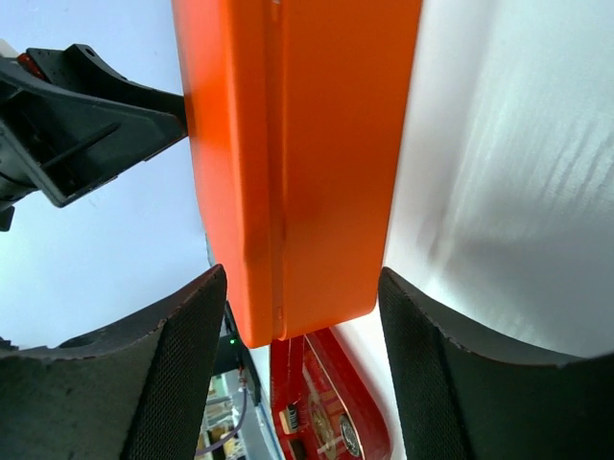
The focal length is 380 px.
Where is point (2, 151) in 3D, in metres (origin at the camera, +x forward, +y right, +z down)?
(0.218, -0.179, -0.046)

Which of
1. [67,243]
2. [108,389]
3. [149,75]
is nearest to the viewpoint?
[108,389]

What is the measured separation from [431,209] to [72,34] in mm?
683

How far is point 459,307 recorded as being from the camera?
14.1 centimetres

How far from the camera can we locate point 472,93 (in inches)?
4.65

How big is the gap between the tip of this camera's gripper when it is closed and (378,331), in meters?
0.075

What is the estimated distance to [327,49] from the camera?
0.119m

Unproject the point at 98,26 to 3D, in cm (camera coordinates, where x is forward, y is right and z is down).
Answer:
(59.6, -33.7, -32.6)

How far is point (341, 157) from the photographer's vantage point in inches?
5.55

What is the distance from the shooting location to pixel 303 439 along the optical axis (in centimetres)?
38.9

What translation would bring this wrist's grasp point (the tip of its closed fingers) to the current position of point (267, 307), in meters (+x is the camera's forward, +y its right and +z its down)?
(0.011, -0.015, 0.015)

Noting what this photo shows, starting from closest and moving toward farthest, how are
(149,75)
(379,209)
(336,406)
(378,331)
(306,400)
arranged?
(379,209) < (378,331) < (336,406) < (306,400) < (149,75)

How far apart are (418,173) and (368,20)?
5.9 cm

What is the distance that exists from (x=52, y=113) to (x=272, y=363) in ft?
0.954

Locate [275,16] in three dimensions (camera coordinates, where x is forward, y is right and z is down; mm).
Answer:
(108, -9, -62)

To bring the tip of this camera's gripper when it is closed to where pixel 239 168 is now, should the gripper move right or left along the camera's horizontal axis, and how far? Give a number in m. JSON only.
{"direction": "left", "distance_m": 0.020}

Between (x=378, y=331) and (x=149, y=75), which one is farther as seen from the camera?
(x=149, y=75)

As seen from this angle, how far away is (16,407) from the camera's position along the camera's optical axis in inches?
1.84

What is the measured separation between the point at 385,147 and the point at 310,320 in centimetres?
8.5

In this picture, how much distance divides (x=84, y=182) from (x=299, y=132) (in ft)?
0.541

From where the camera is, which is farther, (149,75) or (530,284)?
(149,75)

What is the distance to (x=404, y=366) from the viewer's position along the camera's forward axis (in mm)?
110

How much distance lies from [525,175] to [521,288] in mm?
35

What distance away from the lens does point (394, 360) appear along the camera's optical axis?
4.81 inches

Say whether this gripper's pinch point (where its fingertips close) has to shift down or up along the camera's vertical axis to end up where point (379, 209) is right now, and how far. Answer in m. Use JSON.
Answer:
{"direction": "up", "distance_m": 0.027}

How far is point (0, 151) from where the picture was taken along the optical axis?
218 millimetres

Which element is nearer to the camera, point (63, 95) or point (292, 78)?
point (292, 78)
